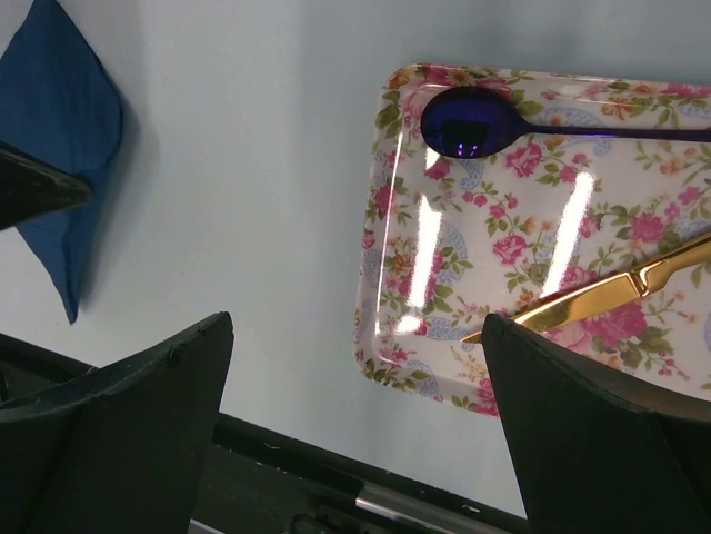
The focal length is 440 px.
- Does the surface at (339, 253) appear deeper in the image than the surface at (391, 19)?
= yes
- Does the surface at (137, 106) or the surface at (398, 167) sit farther from the camera?
= surface at (137, 106)
- Tell me the distance between the camera and the surface at (547, 493). Answer in meters.
= 0.099
- Which one is closer to the lens, the surface at (157, 209) or the surface at (483, 180), in this image?
= surface at (483, 180)
